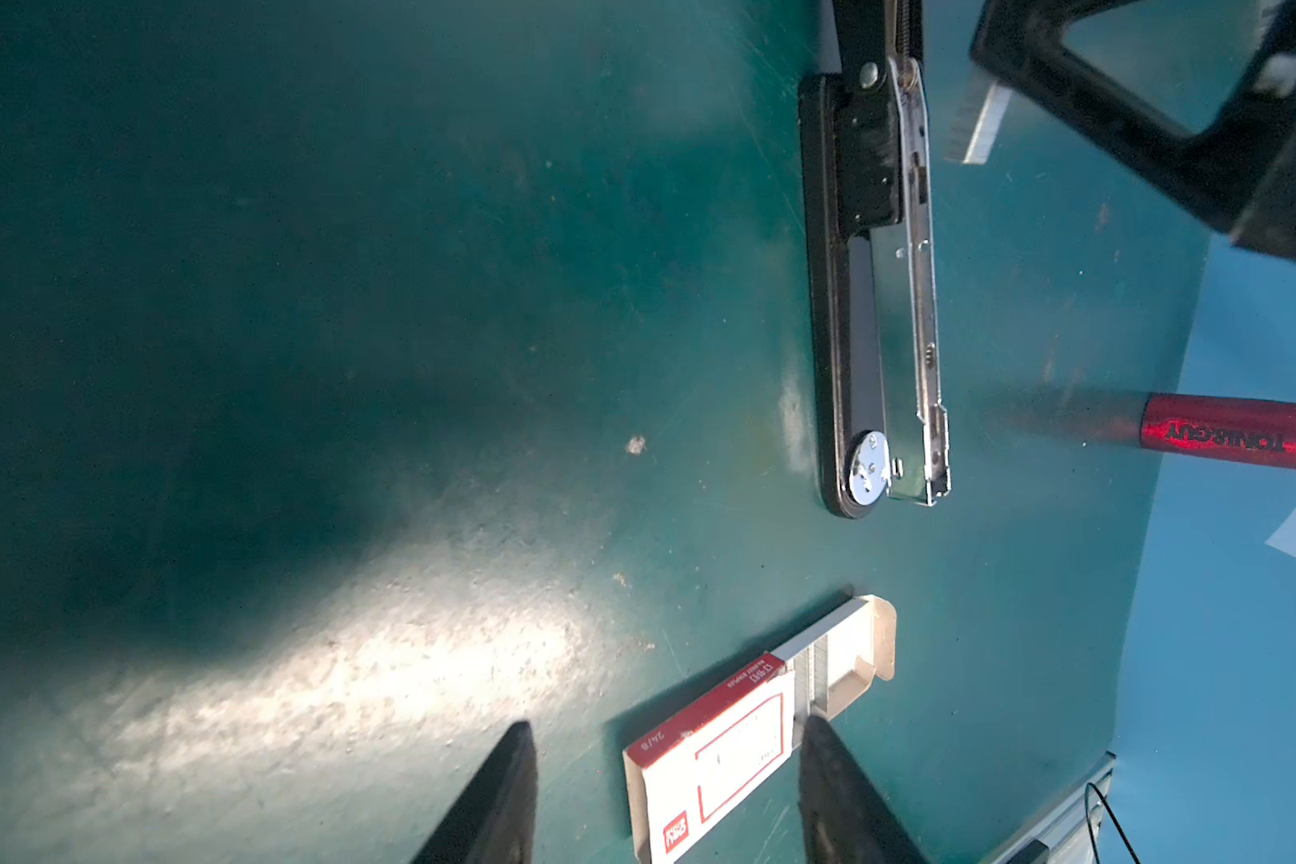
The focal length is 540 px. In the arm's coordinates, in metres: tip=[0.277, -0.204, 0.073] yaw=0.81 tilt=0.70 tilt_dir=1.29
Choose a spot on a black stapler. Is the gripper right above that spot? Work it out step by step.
Black stapler: pixel (852, 337)
Spot straight below the gripper: (520, 586)
Error right in the picture ≈ 0.122 m
Error up in the picture ≈ 0.061 m
Picture right, in the arm's axes = (cos(yaw), sin(yaw)) = (cos(0.81), sin(0.81)) = (0.689, 0.724)
Picture up, in the arm's axes = (-sin(yaw), cos(yaw)) = (-0.724, 0.689)
Move = error right · picture right + error up · picture up = 0.122 · (0.689, 0.724) + 0.061 · (-0.724, 0.689) = (0.040, 0.130) m
New position = tip + move = (0.277, -0.204) + (0.040, 0.130) = (0.317, -0.074) m
Length of the move = √(0.040² + 0.130²) = 0.136 m
Lined up (within 0.02 m)? 0.136 ≥ 0.02, so no
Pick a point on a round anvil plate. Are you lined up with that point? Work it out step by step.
Round anvil plate: pixel (866, 477)
Spot straight below the gripper: (520, 586)
Error right in the picture ≈ 0.137 m
Error up in the picture ≈ 0.009 m
Picture right, in the arm's axes = (cos(yaw), sin(yaw)) = (cos(0.81), sin(0.81)) = (0.689, 0.724)
Picture up, in the arm's axes = (-sin(yaw), cos(yaw)) = (-0.724, 0.689)
Move = error right · picture right + error up · picture up = 0.137 · (0.689, 0.724) + 0.009 · (-0.724, 0.689) = (0.088, 0.105) m
New position = tip + move = (0.277, -0.204) + (0.088, 0.105) = (0.365, -0.099) m
Length of the move = √(0.088² + 0.105²) = 0.137 m
Lined up (within 0.02 m)? 0.137 ≥ 0.02, so no
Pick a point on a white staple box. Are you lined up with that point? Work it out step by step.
White staple box: pixel (720, 742)
Spot straight below the gripper: (520, 586)
Error right in the picture ≈ 0.061 m
Error up in the picture ≈ -0.064 m
Picture right, in the arm's axes = (cos(yaw), sin(yaw)) = (cos(0.81), sin(0.81)) = (0.689, 0.724)
Picture up, in the arm's axes = (-sin(yaw), cos(yaw)) = (-0.724, 0.689)
Move = error right · picture right + error up · picture up = 0.061 · (0.689, 0.724) + (-0.064) · (-0.724, 0.689) = (0.088, 0.000) m
New position = tip + move = (0.277, -0.204) + (0.088, 0.000) = (0.365, -0.204) m
Length of the move = √(0.088² + 0.000²) = 0.088 m
Lined up (within 0.02 m)? 0.088 ≥ 0.02, so no
